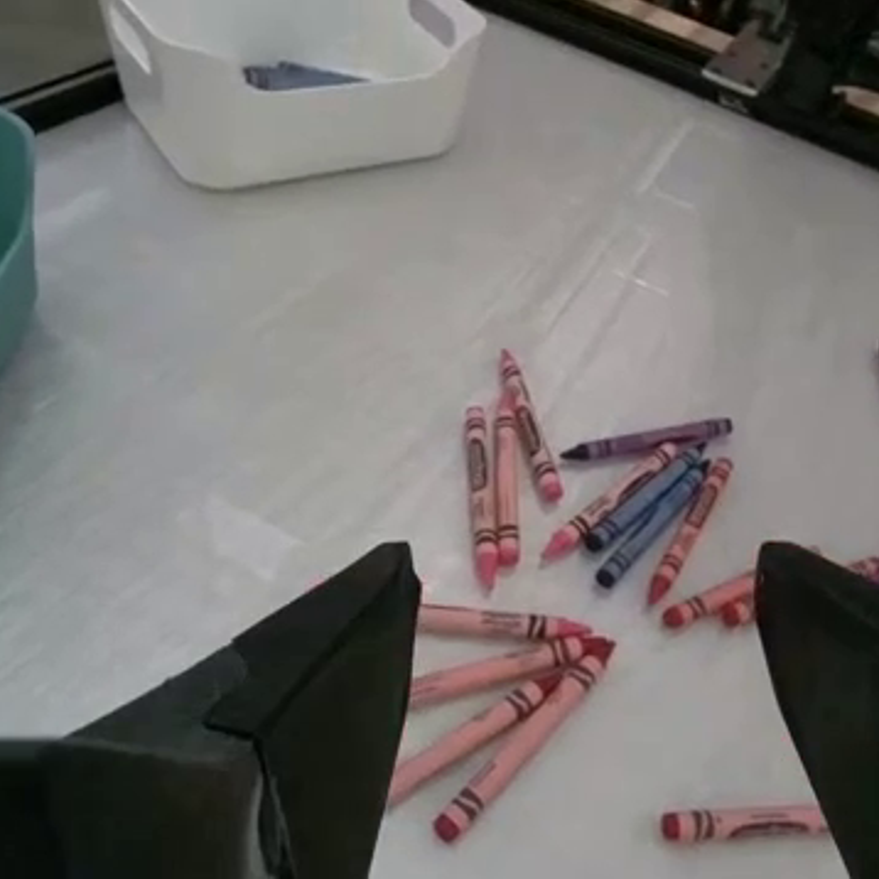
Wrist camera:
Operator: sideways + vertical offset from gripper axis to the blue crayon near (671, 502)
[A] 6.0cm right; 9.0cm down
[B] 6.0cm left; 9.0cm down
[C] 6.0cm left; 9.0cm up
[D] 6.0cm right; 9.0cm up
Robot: A
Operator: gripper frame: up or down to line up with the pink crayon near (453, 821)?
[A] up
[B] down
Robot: B
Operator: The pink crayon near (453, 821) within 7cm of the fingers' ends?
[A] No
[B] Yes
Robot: A
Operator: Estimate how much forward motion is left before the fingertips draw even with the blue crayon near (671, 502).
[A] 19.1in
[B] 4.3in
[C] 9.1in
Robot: C
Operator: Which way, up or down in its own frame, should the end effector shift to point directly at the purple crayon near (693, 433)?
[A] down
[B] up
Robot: A
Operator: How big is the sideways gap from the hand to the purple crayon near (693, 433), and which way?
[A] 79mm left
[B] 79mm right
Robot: B
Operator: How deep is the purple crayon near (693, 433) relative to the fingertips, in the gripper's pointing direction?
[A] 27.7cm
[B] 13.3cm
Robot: A
